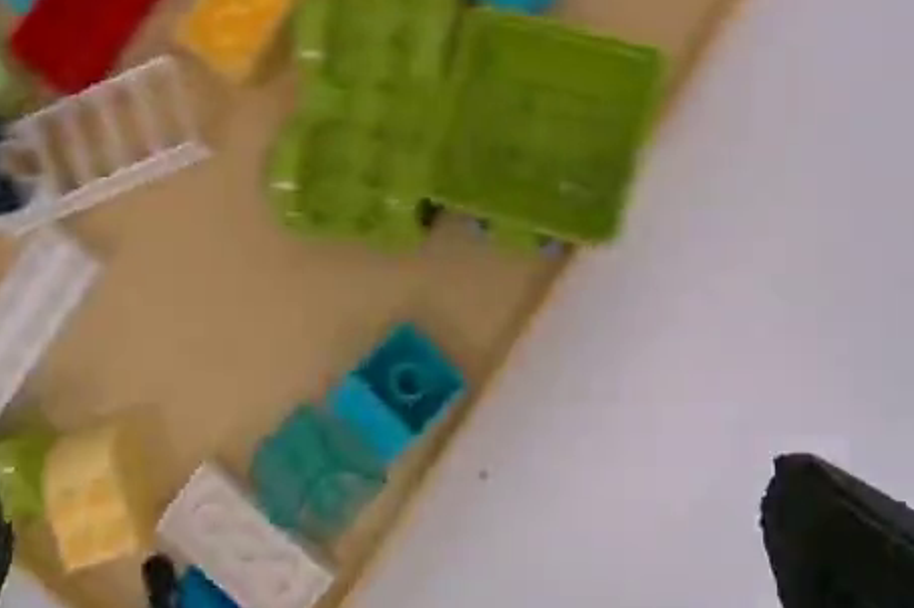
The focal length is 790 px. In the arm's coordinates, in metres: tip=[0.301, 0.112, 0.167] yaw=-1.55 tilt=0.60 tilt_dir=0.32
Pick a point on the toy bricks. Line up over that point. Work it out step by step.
Toy bricks: pixel (377, 109)
Going straight down, the gripper lands at: (494, 372)
Offset right in the picture ≈ -0.036 m
Offset up in the picture ≈ 0.092 m
Picture right, in the arm's axes = (cos(yaw), sin(yaw)) = (cos(-1.55), sin(-1.55)) = (0.021, -1.000)
Picture up, in the arm's axes = (-sin(yaw), cos(yaw)) = (1.000, 0.021)
Move = offset right · picture right + offset up · picture up = -0.036 · (0.021, -1.000) + 0.092 · (1.000, 0.021) = (0.091, 0.038) m
Target = tip + move = (0.301, 0.112) + (0.091, 0.038) = (0.392, 0.150) m
Length of the move = √(0.091² + 0.038²) = 0.099 m
Lined up before moving (within 0.02 m)? 0.099 ≥ 0.02, so no
